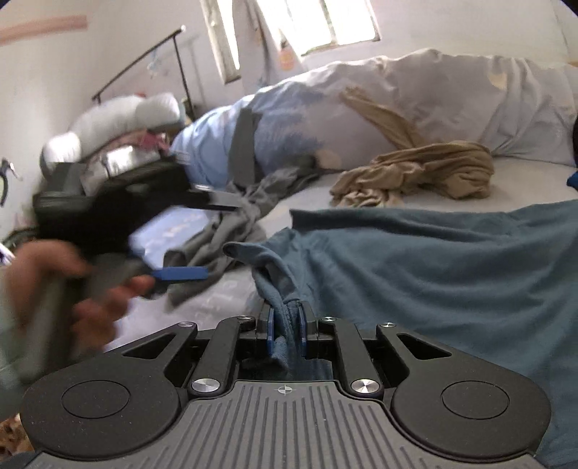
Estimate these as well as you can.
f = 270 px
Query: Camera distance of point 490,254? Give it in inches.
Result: about 8.1 in
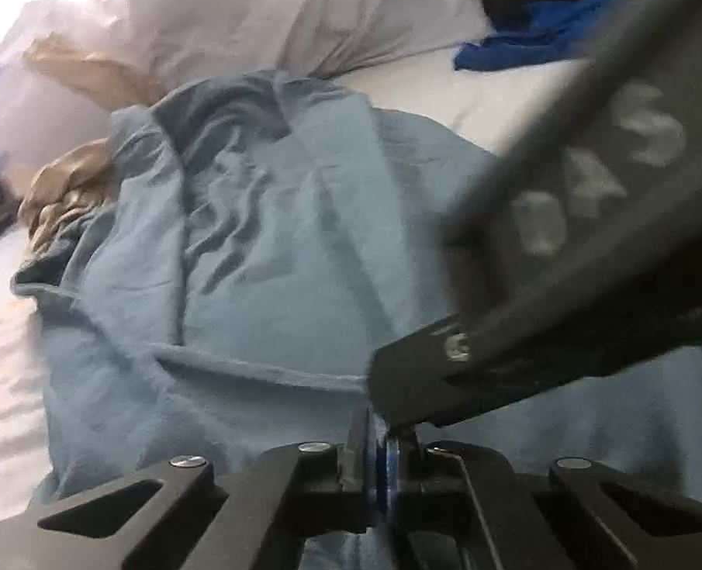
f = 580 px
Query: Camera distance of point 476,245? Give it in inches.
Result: about 2.7 in
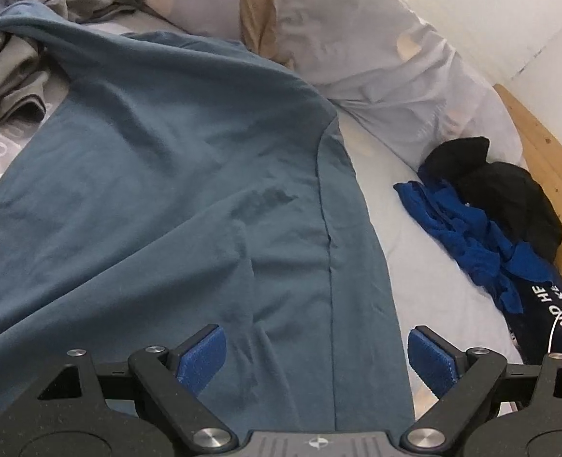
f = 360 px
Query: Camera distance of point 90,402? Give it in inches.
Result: about 2.6 in
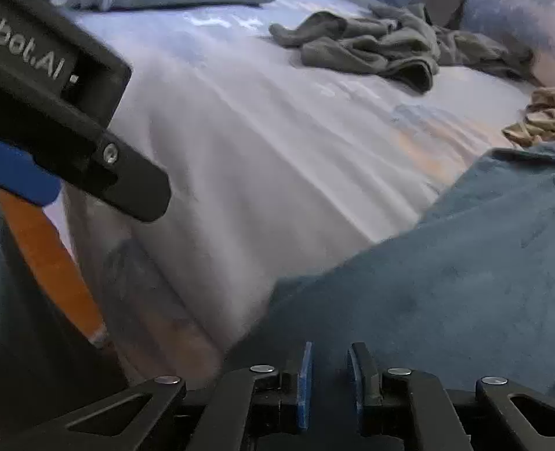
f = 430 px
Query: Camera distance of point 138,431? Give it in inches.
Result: about 2.6 in
